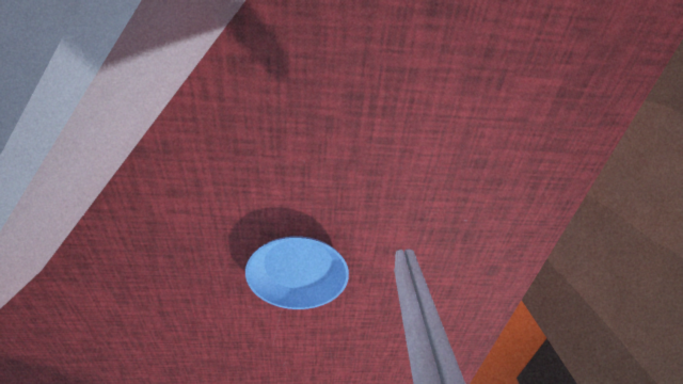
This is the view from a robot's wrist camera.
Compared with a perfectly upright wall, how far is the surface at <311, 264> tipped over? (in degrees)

around 90 deg

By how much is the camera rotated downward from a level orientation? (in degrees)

around 58 deg

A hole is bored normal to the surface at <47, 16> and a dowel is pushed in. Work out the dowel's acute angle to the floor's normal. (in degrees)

around 0 deg

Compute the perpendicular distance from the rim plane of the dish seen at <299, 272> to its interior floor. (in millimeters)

around 9 mm

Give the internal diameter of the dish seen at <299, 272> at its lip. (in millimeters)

around 57 mm

